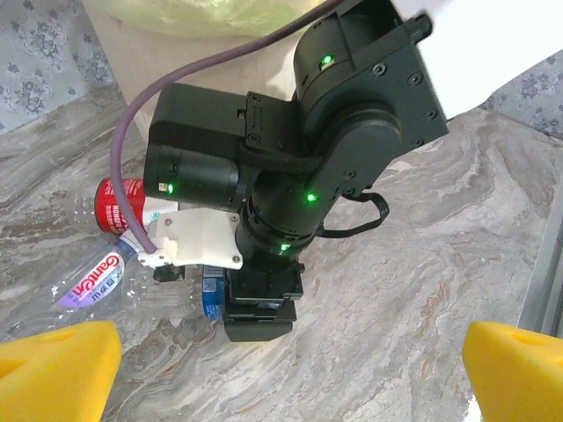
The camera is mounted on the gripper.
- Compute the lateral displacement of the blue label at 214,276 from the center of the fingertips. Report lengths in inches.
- left by 2.6 inches
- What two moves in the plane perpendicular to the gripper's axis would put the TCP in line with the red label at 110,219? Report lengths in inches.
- left by 7.5 inches, then down by 3.7 inches
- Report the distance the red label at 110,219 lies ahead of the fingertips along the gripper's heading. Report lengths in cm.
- 25.4 centimeters
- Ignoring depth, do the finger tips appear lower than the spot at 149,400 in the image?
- no
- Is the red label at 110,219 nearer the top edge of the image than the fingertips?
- yes
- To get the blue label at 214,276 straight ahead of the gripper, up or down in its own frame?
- down
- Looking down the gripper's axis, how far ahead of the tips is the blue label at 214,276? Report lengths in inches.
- 6.9 inches
